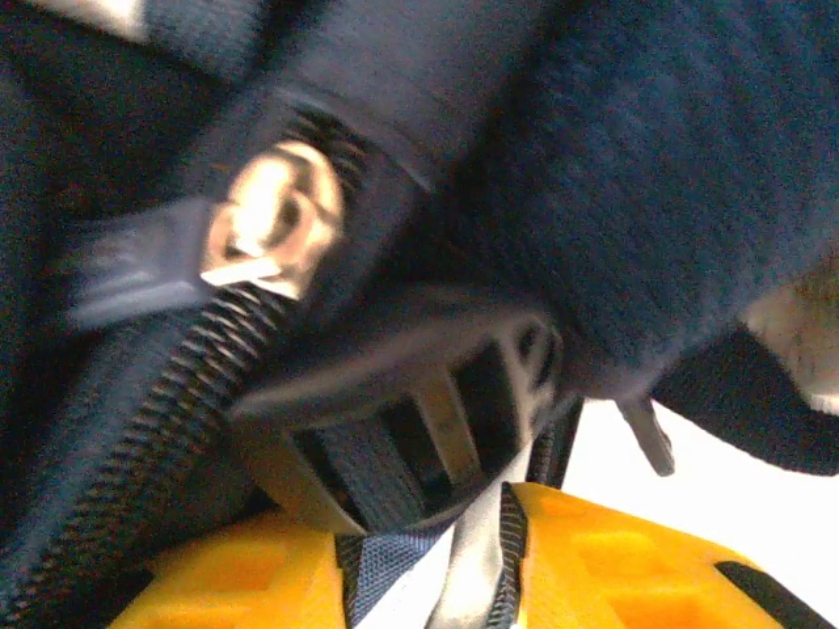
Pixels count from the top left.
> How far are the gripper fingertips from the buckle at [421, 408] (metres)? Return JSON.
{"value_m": 0.037}
